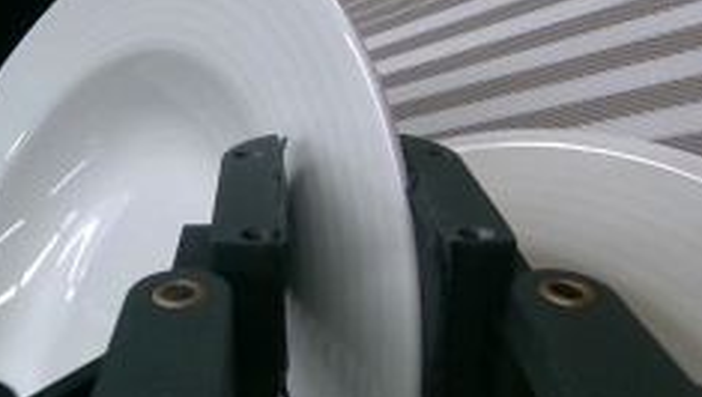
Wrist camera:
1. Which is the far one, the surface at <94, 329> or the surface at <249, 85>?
Between the surface at <94, 329> and the surface at <249, 85>, the object deeper in the scene is the surface at <94, 329>.
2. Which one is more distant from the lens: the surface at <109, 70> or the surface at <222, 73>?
Between the surface at <109, 70> and the surface at <222, 73>, the one lying at greater depth is the surface at <109, 70>.
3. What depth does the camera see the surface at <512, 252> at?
The distance from the camera to the surface at <512, 252> is 75 mm.
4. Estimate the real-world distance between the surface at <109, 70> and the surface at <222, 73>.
The vector from the surface at <109, 70> to the surface at <222, 73> has a length of 60 mm.
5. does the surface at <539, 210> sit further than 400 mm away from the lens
nope
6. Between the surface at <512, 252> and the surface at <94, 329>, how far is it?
The actual distance between the surface at <94, 329> and the surface at <512, 252> is close to 144 mm.
